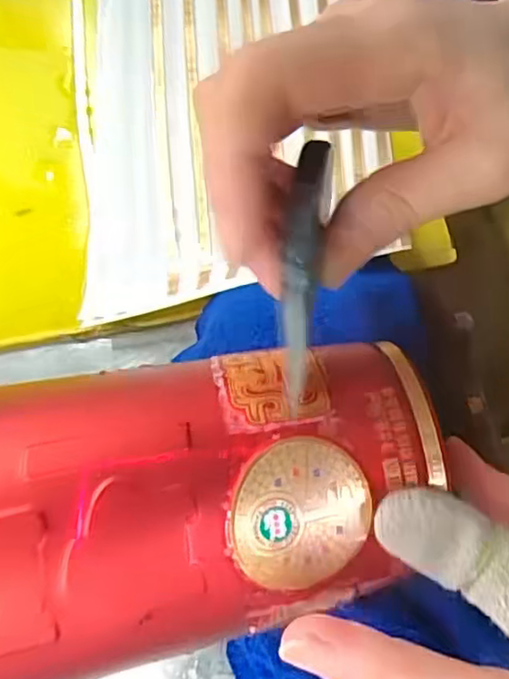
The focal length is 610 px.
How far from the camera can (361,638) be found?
0.540 feet

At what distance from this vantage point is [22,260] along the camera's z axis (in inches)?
12.74

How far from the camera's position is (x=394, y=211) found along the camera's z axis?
16.7cm

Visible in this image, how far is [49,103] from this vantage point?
339 millimetres

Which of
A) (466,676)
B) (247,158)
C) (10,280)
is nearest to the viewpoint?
(247,158)

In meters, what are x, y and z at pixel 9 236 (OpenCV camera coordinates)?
(-0.124, -0.055, 0.328)

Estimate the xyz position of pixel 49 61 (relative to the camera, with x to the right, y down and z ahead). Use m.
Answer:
(-0.116, -0.159, 0.341)

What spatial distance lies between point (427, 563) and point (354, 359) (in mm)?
64

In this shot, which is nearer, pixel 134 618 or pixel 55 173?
pixel 134 618

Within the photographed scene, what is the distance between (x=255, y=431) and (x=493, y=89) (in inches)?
4.54

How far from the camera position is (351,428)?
7.12 inches

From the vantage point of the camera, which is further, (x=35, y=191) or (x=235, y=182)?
(x=35, y=191)

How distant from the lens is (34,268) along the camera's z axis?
32.2 cm

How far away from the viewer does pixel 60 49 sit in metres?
0.342

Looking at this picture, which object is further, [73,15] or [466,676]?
[73,15]

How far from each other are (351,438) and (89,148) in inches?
9.13

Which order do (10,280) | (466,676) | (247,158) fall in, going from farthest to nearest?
(10,280) → (466,676) → (247,158)

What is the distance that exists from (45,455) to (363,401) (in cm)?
8.7

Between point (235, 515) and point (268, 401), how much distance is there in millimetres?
31

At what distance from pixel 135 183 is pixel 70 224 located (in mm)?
39

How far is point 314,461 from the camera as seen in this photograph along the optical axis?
0.579 ft

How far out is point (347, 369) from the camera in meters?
0.201

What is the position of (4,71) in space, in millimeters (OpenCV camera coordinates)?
(-140, -152, 342)
